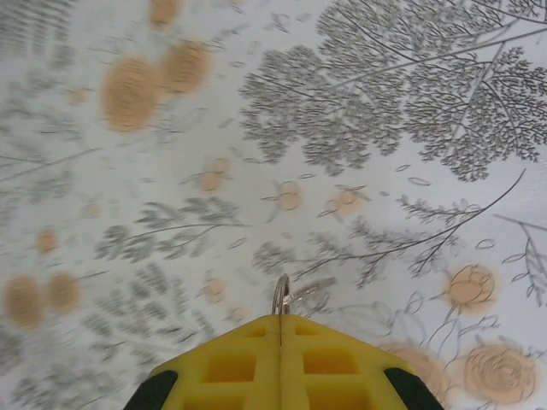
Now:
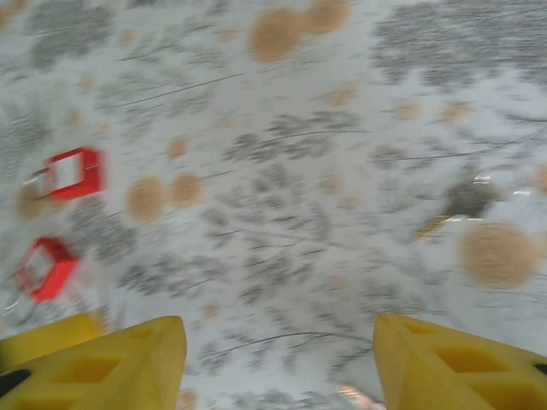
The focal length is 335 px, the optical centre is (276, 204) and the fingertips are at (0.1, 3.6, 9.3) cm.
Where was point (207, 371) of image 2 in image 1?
out of view
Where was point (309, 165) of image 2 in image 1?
[188, 266]
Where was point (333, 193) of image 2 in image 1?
[217, 301]
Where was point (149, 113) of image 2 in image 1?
[11, 197]
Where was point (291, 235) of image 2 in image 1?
[180, 349]
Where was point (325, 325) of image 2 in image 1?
out of view
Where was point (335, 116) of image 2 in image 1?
[209, 205]
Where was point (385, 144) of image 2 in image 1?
[269, 242]
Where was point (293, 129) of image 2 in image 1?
[165, 221]
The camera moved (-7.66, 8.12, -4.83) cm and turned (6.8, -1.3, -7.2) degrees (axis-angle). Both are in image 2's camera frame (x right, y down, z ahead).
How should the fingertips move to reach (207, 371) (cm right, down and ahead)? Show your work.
In image 1: out of view, so can't triangulate
Depth ~ 24.7 cm
Right of the camera = (x - centre x) * depth / focal length = (207 - 276) * 24.7 / 335 = -5.1 cm
Down from the camera = (y - centre y) * depth / focal length = (371 - 204) * 24.7 / 335 = 12.3 cm
Offset = (right, down, depth) - fingertips = (-5.1, 12.3, 24.7) - (0.1, 3.6, 9.3) = (-5.2, 8.7, 15.4) cm
Between the fingers? no
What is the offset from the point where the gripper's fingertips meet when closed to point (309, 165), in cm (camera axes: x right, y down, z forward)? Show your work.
In image 1: (188, 266)
Lens distortion: small
Corrected for the turn = (188, 266) rotated by (-6.8, 1.3, 7.2) degrees = (184, 296)
Shift in y = 296 - 165 = 131 px
Pixels from centre = 296 - 204 = 92 px
Depth = (focal length * move down - pixels from centre * move ahead) / shift = (335 * 8.12 - 92 * (-4.83)) / 131 = (2720.2 - (-444.36)) / 131 = 3164.56 / 131 = 24.2 cm
Right of the camera = (x - centre x) * depth / focal length = (309 - 276) * 24.2 / 335 = 2.4 cm
Down from the camera = (y - centre y) * depth / focal length = (165 - 204) * 24.2 / 335 = -2.8 cm
Offset = (right, down, depth) - fingertips = (2.4, -2.8, 24.2) - (0.1, 3.6, 9.3) = (2.3, -6.4, 14.9) cm
Between the fingers? no
